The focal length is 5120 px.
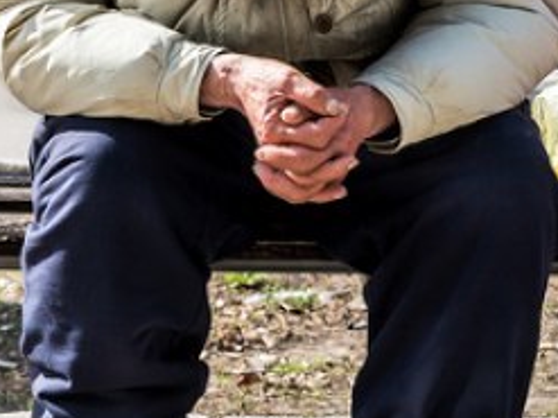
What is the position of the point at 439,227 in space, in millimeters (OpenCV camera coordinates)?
(214, 24, 6851)

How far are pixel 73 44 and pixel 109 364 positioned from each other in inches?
18.1

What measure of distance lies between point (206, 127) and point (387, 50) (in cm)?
30

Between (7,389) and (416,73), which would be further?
(7,389)

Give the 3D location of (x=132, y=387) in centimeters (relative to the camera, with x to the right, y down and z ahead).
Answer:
(-19, 24, 679)

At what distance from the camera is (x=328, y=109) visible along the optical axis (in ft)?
21.8

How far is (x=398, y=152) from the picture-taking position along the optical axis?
700cm

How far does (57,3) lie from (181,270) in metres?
0.43

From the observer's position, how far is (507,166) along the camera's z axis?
6.92m

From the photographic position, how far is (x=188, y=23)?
7.07m

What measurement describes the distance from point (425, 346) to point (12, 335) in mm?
3340

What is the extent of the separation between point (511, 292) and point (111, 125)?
0.59m

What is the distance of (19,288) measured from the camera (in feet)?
35.3

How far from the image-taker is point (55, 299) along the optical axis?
6772 millimetres

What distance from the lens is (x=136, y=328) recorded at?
22.1 ft

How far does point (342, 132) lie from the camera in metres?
6.71

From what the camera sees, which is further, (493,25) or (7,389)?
(7,389)

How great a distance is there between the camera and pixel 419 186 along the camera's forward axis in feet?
22.8

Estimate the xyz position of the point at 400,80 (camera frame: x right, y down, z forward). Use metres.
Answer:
(0.16, -0.17, 6.82)

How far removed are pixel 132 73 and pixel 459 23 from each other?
485 mm
